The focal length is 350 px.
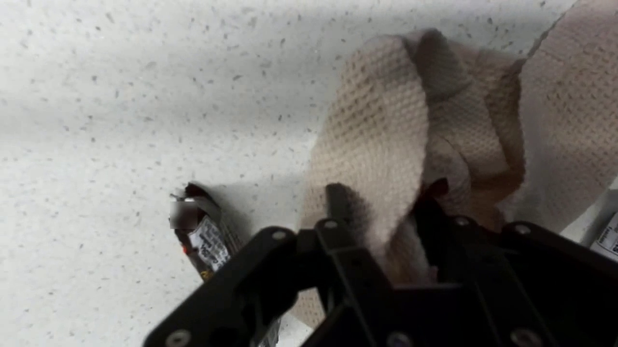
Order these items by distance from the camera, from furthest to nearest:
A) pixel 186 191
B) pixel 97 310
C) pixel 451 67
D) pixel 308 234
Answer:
pixel 97 310, pixel 186 191, pixel 451 67, pixel 308 234

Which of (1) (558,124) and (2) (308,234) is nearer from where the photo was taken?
(2) (308,234)

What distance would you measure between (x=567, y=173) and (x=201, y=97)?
18.4 cm

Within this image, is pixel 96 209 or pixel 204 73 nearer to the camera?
pixel 204 73

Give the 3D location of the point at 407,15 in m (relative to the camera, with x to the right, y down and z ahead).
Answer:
(0.044, -0.072, 0.164)

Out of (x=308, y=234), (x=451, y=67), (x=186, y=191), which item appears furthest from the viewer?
(x=186, y=191)

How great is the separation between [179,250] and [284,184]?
76mm

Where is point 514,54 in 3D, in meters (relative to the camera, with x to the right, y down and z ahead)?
(0.103, -0.059, 0.180)

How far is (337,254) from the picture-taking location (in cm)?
10.0

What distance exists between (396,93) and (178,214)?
0.384 ft

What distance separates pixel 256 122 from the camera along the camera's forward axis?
0.179 metres

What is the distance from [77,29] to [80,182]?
7.6 centimetres

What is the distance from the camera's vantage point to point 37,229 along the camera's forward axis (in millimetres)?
192

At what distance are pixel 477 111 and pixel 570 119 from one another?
4.5cm

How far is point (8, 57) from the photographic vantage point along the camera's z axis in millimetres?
151

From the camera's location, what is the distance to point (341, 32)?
0.163 metres

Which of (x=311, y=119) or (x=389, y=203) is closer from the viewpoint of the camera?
(x=389, y=203)

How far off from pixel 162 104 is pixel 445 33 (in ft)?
0.461

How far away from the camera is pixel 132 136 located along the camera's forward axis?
17.4 centimetres

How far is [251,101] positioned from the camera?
0.569 feet

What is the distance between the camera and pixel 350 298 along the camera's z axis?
0.273ft

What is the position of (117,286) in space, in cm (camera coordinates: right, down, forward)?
(-12.0, 7.2, 21.7)

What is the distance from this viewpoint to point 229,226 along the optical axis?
194mm
